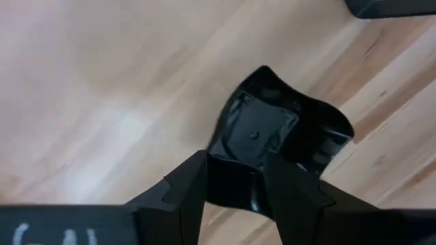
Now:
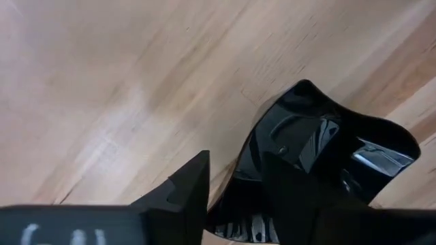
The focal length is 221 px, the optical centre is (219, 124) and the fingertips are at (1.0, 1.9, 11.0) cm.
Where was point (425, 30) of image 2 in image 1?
[356, 46]
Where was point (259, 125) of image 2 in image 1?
[231, 108]
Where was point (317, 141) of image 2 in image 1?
[283, 127]
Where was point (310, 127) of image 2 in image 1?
[277, 115]
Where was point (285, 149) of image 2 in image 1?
[255, 134]
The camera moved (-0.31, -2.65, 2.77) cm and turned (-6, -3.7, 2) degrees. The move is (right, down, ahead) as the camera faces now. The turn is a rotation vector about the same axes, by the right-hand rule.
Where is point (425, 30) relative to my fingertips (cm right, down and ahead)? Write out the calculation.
In image 1: (356, 46)
Lens distortion: small
Without the rotation = (356, 46) rotated by (6, 3.7, -2) degrees = (380, 9)
Shift in x = 380 - 425 = -45 px
Pixels from centre = 380 - 219 = 161 px
Depth = (focal length * move right - pixels from centre * move ahead) / shift = (221 * (-0.31) - 161 * 2.77) / (-45) = (-68.51 - 445.97) / (-45) = -514.48 / (-45) = 11.4 cm
Right of the camera = (x - centre x) * depth / focal length = (425 - 219) * 11.4 / 221 = 10.6 cm
Down from the camera = (y - centre y) * depth / focal length = (30 - 124) * 11.4 / 221 = -4.8 cm
From the fingertips = (right, down, depth) - fingertips = (10.6, -4.8, 11.4) - (1.0, 1.9, 11.0) = (9.6, -6.7, 0.4) cm
If I closed now, would that point be between the fingertips? no
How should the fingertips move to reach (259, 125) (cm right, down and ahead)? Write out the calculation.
In image 1: (231, 108)
Lens distortion: small
Without the rotation = (231, 108) rotated by (6, 3.7, -2) degrees = (245, 84)
Shift in y = 84 - 125 = -41 px
Pixels from centre = 84 - 124 = -40 px
Depth = (focal length * move down - pixels from centre * move ahead) / shift = (221 * (-2.65) - (-40) * 2.77) / (-41) = (-585.65 - (-110.8)) / (-41) = -474.85 / (-41) = 11.6 cm
Right of the camera = (x - centre x) * depth / focal length = (259 - 219) * 11.6 / 221 = 2.1 cm
Down from the camera = (y - centre y) * depth / focal length = (125 - 124) * 11.6 / 221 = 0.1 cm
From the fingertips = (right, down, depth) - fingertips = (2.1, 0.1, 11.6) - (1.0, 1.9, 11.0) = (1.1, -1.8, 0.6) cm
If I closed now, would that point be between the fingertips? maybe
